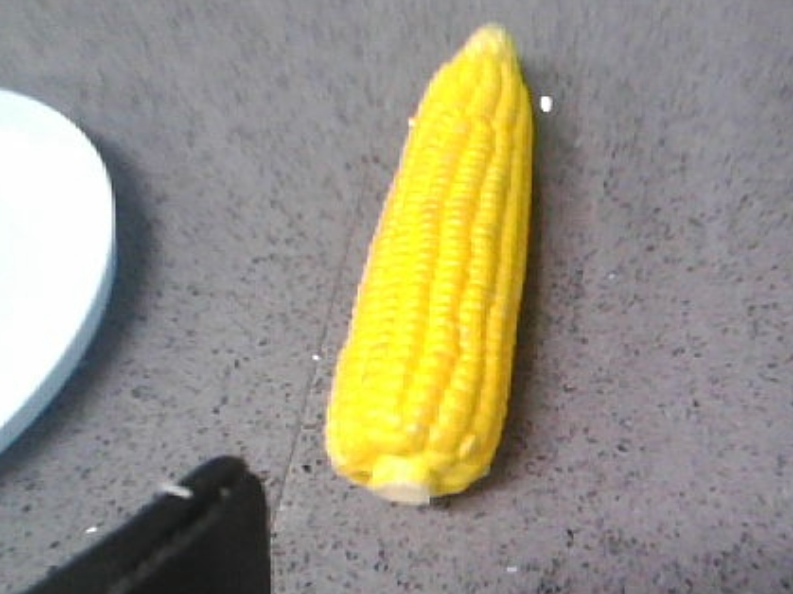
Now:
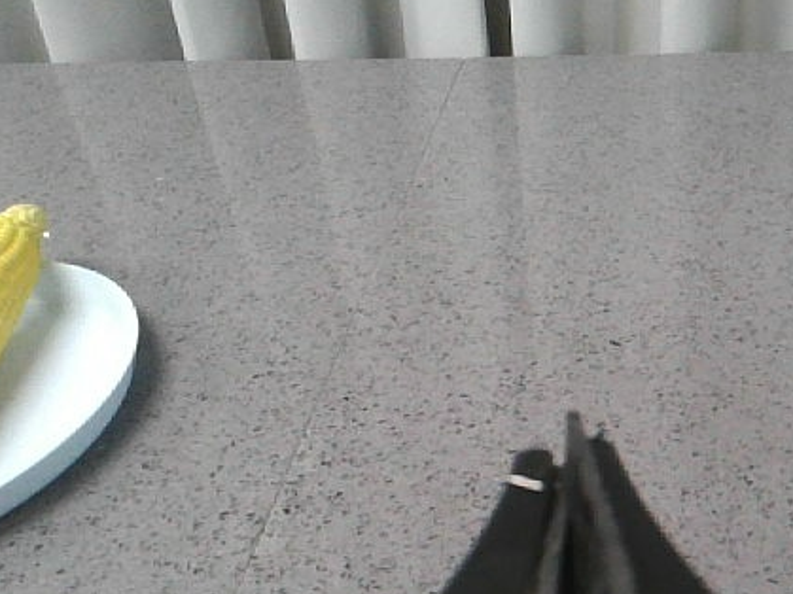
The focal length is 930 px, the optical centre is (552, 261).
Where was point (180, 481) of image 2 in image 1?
[180, 418]
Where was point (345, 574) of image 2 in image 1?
[379, 562]
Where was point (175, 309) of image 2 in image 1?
[150, 150]
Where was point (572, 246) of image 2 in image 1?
[638, 59]
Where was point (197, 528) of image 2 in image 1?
hidden
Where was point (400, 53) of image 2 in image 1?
out of view
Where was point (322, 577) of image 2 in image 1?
[353, 567]
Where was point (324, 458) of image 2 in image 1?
hidden
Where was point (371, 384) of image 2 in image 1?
hidden
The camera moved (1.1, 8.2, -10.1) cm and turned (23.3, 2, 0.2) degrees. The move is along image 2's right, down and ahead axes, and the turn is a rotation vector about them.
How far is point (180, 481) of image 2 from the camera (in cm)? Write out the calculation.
In image 1: (180, 418)
Lens distortion: small
Corrected for the turn = (180, 418) rotated by (-23.3, -2, -0.2) degrees = (73, 871)
Disparity in y = 871 − 481 = 390 px
Pixels from centre = 871 − 261 = 610 px
Depth = (focal length × move down − pixels from centre × move ahead) ÷ disparity = (930 × 8.2 − 610 × (-10.1)) ÷ 390 = (7626 − (-6161)) ÷ 390 = 13787 ÷ 390 = 35.4 cm
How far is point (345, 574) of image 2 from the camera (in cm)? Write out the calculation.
In image 1: (379, 562)
Lens distortion: small
Corrected for the turn = (379, 562) rotated by (-23.3, -2, -0.2) degrees = (296, 1083)
Disparity in y = 1083 − 574 = 509 px
Pixels from centre = 1083 − 261 = 822 px
Depth = (focal length × move down − pixels from centre × move ahead) ÷ disparity = (930 × 8.2 − 822 × (-10.1)) ÷ 509 = (7626 − (-8302.2)) ÷ 509 = 15928.2 ÷ 509 = 31.3 cm
